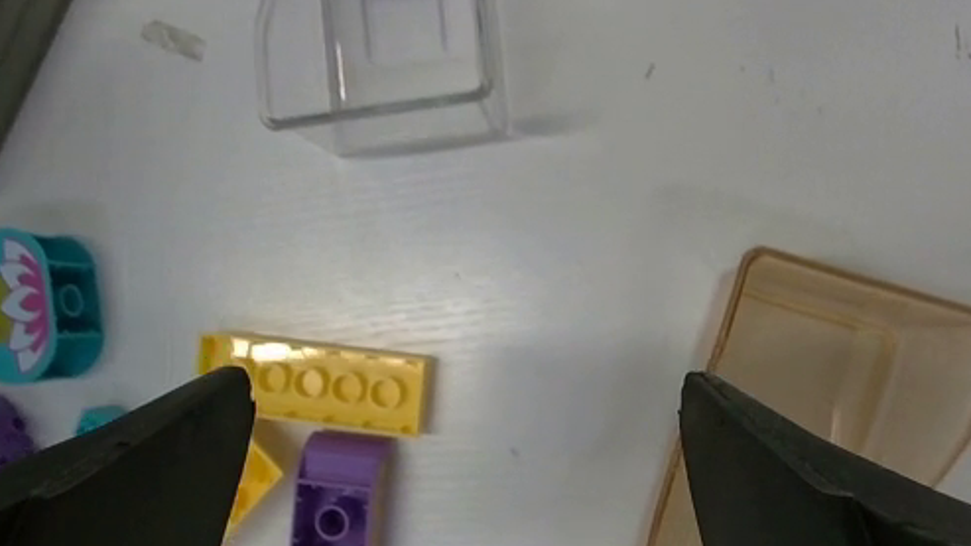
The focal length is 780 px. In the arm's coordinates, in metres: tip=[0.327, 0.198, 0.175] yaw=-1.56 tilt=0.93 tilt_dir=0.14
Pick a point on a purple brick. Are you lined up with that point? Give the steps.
Purple brick: pixel (337, 527)
Going straight down, the gripper lands at: (548, 358)
Offset right in the picture: about -0.081 m
Offset up in the picture: about -0.066 m
Picture right, in the arm's axes = (cos(yaw), sin(yaw)) = (cos(-1.56), sin(-1.56)) = (0.011, -1.000)
Picture up, in the arm's axes = (-sin(yaw), cos(yaw)) = (1.000, 0.011)
Move = offset right * picture right + offset up * picture up = -0.081 * (0.011, -1.000) + (-0.066) * (1.000, 0.011) = (-0.067, 0.080) m
Goal = tip + move = (0.327, 0.198) + (-0.067, 0.080) = (0.260, 0.278) m
Distance to move = sqrt((-0.067)^2 + 0.080^2) = 0.104 m
Lined up (within 0.02 m)? 0.104 >= 0.02, so no
